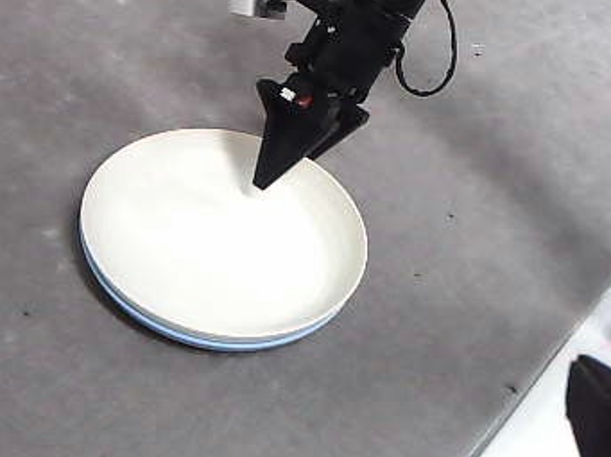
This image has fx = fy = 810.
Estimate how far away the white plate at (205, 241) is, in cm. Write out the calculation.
Actual size ≈ 20.1 cm
Edge pixels: (88, 183), (351, 298)
Size in pixels = √((351 - 88)² + (298 - 183)²) = 287 px
Depth = focal length × actual size / size in pixels = 810 × 20.1 / 287 = 56.7 cm
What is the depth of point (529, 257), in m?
0.66
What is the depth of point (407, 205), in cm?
67.5
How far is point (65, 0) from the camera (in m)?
0.77
